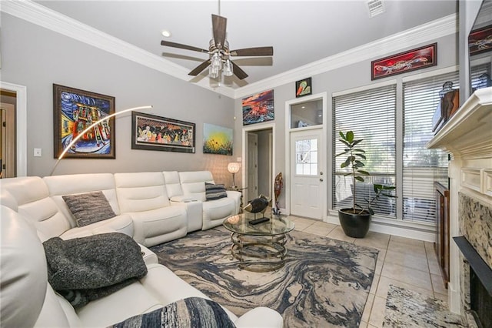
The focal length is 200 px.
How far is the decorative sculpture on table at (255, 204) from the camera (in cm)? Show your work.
Edges: (243, 206), (269, 206)
Physical size ≈ 32.0 cm
Size in the image = 269 − 243 = 26 px
Depth = focal length × physical size / size in the image = 200 × 32.0 / 26 = 246.2 cm
